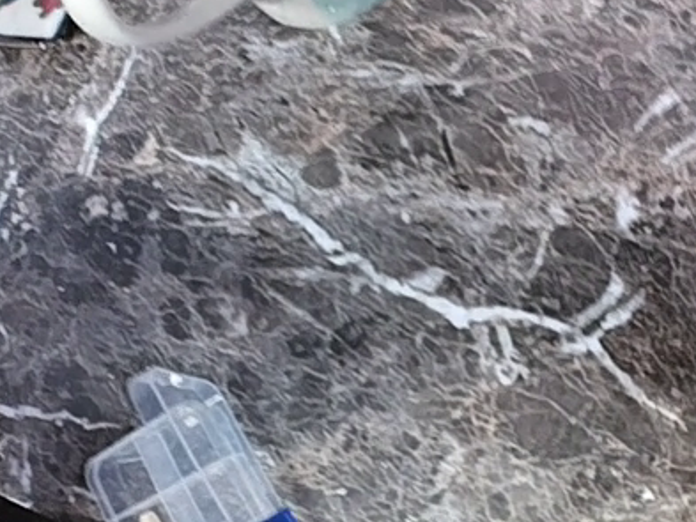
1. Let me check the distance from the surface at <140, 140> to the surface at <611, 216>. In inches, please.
~7.9 inches.
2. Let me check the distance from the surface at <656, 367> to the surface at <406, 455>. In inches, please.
~3.6 inches.
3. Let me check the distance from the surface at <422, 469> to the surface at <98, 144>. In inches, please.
~8.0 inches.
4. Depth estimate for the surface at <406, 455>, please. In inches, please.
~8.1 inches.
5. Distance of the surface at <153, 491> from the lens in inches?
~9.1 inches.
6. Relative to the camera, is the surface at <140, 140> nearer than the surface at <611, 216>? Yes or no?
No.
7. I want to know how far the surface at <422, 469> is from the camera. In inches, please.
~8.0 inches.
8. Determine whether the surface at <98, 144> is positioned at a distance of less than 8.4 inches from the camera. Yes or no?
No.
